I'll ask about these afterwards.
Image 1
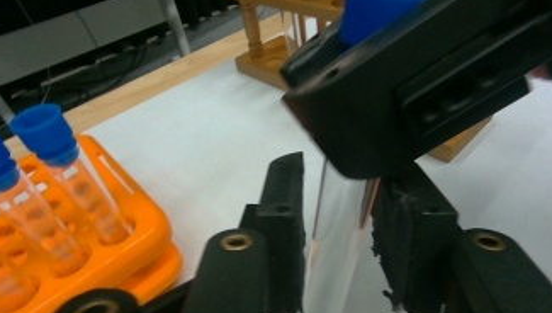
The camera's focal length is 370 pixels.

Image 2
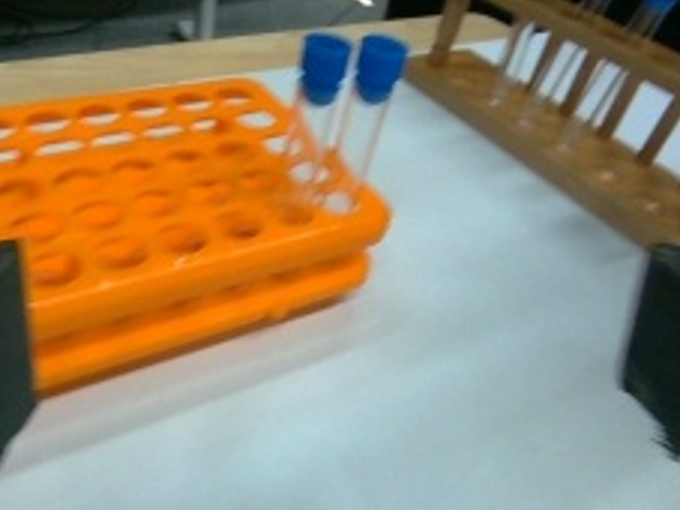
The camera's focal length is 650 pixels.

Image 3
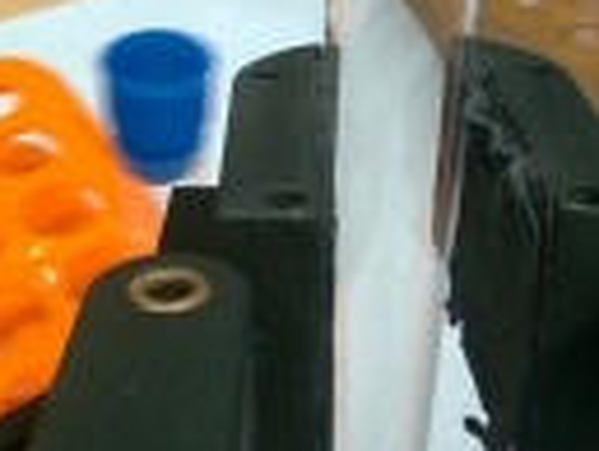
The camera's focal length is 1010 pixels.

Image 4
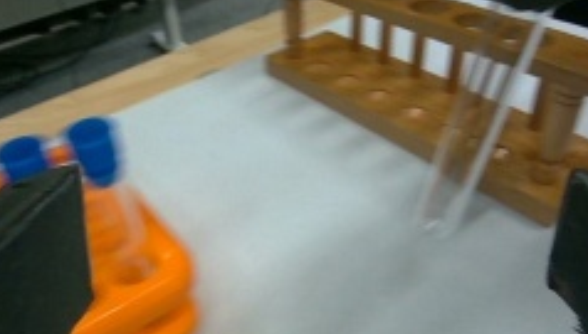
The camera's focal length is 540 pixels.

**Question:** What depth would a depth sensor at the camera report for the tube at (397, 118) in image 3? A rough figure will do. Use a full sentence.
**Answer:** The tube at (397, 118) in image 3 has a depth from the camera of 79 mm.

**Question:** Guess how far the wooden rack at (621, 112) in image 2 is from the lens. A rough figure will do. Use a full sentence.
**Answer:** In camera coordinates, the wooden rack at (621, 112) in image 2 has a depth of 421 mm.

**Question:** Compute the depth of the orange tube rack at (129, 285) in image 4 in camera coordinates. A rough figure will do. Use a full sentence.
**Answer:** Measured from the camera, the orange tube rack at (129, 285) in image 4 is 201 mm away.

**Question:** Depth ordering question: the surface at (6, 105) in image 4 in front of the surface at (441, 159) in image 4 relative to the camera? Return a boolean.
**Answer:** False

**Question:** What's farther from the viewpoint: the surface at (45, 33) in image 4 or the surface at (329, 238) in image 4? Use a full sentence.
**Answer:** From the camera's viewpoint, the farther of the surface at (45, 33) in image 4 and the surface at (329, 238) in image 4 is the surface at (45, 33) in image 4.

